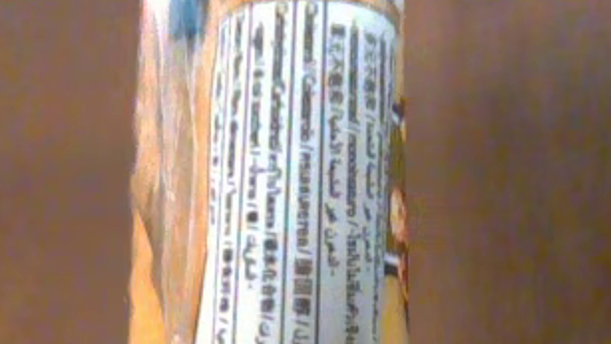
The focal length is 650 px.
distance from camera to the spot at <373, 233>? 8 centimeters
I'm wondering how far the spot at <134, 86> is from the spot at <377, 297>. 28 centimeters
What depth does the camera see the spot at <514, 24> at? 29 centimeters
